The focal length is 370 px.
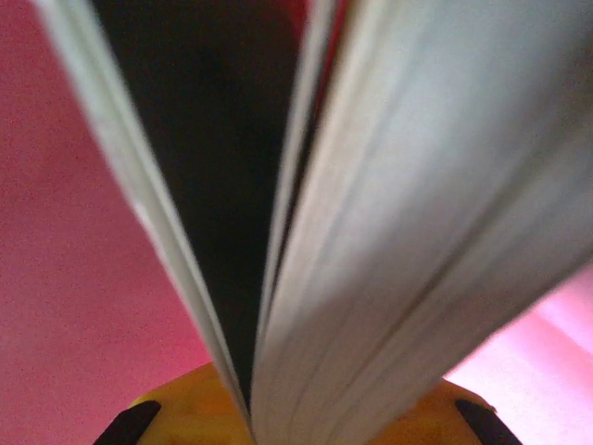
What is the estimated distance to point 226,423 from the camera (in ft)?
0.19

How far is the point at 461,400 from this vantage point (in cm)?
6.2

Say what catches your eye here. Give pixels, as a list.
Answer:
- white-paged book (398,204)

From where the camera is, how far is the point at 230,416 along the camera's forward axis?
0.06m
